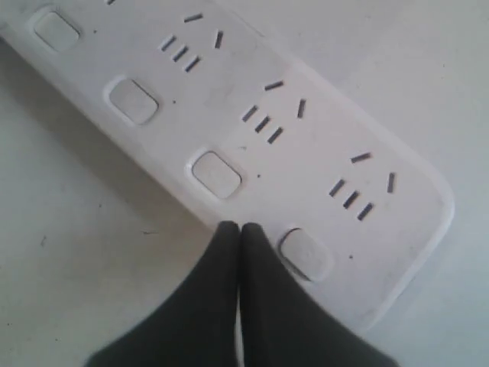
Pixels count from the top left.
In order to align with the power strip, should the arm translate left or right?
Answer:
left
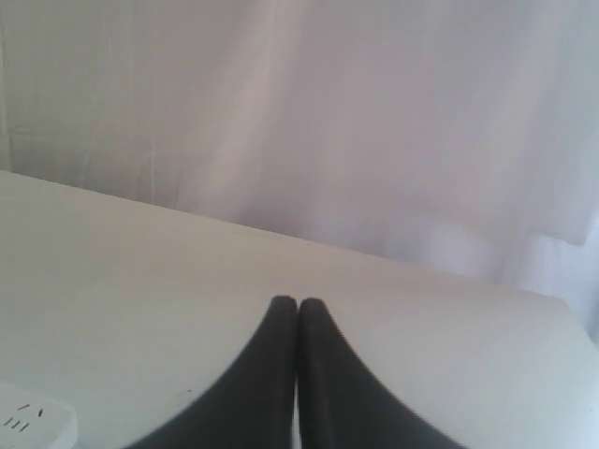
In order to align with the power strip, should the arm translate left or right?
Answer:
left
